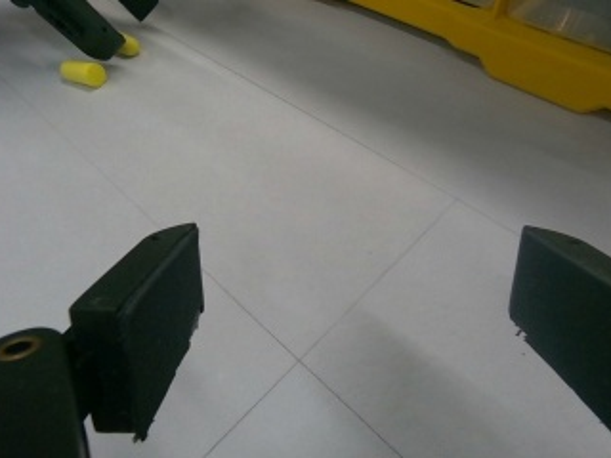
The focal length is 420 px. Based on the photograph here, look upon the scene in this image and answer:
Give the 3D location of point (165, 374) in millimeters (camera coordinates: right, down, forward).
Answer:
(-26, 27, 76)

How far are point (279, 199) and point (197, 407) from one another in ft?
0.28

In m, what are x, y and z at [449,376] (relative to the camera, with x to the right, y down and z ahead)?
(0.045, 0.046, 0.128)

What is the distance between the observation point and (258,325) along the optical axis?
143mm

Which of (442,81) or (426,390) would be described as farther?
(442,81)

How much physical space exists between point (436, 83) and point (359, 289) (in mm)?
132

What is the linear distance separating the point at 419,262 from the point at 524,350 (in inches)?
1.77

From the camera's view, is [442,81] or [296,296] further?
[442,81]

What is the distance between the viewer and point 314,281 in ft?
0.50

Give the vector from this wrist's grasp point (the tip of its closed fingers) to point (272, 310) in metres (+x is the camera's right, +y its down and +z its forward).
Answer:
(-0.024, 0.020, 0.034)

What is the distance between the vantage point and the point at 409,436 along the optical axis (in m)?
0.12

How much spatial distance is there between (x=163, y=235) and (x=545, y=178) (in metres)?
0.16

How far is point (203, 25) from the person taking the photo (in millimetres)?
270

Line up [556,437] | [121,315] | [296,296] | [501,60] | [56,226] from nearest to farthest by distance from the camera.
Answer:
[121,315] → [556,437] → [296,296] → [56,226] → [501,60]

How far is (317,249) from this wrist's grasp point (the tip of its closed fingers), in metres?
0.05

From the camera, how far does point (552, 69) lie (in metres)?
0.19

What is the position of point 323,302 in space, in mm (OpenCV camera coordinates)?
(7, 26, 147)

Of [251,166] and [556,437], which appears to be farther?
[251,166]

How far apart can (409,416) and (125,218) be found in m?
0.13

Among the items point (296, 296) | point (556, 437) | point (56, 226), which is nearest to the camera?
point (556, 437)

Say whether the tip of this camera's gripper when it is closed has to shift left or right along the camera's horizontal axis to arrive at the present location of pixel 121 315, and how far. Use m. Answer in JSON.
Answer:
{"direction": "left", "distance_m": 0.040}

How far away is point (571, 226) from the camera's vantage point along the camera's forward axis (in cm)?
15.9

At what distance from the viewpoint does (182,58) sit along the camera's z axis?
24.7 centimetres

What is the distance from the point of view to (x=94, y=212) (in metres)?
0.18

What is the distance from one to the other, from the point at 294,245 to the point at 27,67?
21.0 cm

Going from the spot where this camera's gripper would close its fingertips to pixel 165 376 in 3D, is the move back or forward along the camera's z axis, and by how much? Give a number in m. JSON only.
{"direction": "back", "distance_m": 0.036}

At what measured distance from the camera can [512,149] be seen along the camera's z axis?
7.33 inches
